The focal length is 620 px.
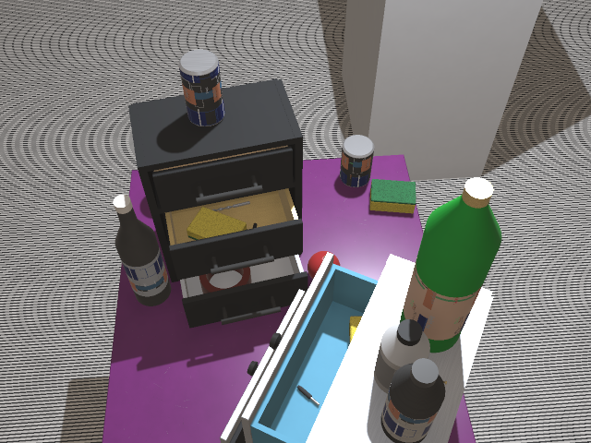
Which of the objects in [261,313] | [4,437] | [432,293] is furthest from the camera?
[4,437]

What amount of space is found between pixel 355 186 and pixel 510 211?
1241 mm

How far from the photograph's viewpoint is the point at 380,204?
56.47 inches

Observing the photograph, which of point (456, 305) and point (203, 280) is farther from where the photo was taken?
point (203, 280)

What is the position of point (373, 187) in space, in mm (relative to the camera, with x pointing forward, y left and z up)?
(1449, -181, 78)

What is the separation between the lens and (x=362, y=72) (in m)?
2.418

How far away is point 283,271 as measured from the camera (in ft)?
4.377

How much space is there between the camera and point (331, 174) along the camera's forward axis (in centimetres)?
152.4

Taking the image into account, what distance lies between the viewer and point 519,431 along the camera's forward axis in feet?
6.472

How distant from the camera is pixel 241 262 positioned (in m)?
1.146

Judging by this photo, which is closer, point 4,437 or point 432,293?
point 432,293

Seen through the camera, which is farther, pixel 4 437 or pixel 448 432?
pixel 4 437

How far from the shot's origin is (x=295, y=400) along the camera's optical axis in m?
1.004

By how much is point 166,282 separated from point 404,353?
0.651 m

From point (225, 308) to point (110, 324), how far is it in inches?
44.20

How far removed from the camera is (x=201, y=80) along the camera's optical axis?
1.021 metres

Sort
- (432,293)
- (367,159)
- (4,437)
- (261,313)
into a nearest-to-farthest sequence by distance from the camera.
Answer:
(432,293) → (261,313) → (367,159) → (4,437)

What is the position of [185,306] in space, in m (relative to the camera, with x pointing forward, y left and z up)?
(1.186, 0.210, -0.162)

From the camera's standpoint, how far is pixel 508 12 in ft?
6.504

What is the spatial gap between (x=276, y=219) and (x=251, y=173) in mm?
183

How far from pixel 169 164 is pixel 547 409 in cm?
156.6

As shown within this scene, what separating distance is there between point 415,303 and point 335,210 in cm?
64.6

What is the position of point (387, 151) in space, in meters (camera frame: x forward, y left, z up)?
(2.452, -0.360, 0.273)
